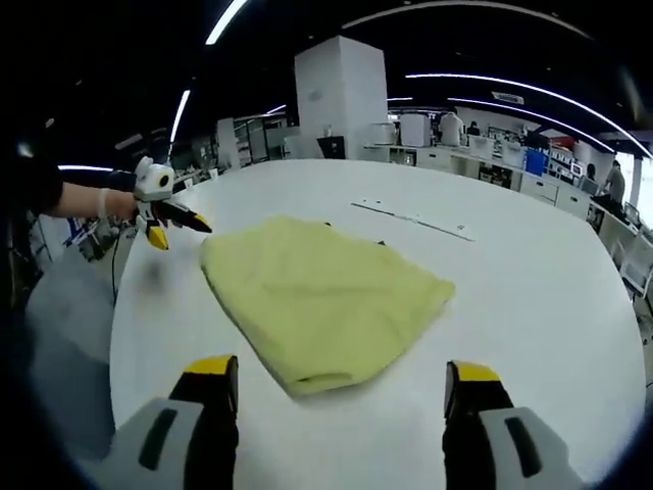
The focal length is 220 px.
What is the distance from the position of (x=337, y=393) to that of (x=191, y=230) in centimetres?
53.3

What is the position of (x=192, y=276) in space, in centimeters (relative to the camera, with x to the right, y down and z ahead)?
(-23.8, 2.8, 29.1)

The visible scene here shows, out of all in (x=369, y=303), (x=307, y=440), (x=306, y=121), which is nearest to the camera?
(x=307, y=440)

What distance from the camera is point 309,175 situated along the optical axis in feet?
2.852

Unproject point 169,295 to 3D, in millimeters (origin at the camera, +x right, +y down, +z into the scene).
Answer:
(-257, 56, 251)

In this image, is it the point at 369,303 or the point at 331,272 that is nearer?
the point at 369,303

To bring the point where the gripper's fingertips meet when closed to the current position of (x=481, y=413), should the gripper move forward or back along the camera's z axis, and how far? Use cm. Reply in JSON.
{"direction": "back", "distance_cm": 7.8}

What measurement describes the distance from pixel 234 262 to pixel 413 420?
1.010 feet

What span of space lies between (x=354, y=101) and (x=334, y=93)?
29.6 cm

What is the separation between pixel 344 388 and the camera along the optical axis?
148mm

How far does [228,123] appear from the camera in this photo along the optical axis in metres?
4.395

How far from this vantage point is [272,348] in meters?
0.174

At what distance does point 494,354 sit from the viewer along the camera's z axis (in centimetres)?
14.8

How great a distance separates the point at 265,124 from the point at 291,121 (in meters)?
2.482

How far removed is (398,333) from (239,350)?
0.498 feet

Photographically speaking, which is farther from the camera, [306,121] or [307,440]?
[306,121]

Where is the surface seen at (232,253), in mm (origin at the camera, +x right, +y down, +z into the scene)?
(-177, -8, 327)

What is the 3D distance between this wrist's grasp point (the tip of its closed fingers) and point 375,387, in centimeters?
5.3

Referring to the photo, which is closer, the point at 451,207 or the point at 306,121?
the point at 451,207

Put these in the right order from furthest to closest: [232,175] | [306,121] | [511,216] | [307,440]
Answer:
[306,121] > [232,175] > [511,216] > [307,440]

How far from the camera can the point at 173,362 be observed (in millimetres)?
158

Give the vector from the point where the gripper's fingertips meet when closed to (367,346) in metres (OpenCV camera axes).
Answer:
(0.013, 0.018, 0.039)

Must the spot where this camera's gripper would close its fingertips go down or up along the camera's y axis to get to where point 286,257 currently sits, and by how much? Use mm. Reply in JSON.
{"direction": "up", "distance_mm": 57}

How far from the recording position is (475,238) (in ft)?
1.081

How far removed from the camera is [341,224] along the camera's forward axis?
1.332ft

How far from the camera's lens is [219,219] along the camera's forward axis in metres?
0.502

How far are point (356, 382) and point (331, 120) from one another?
10.062 feet
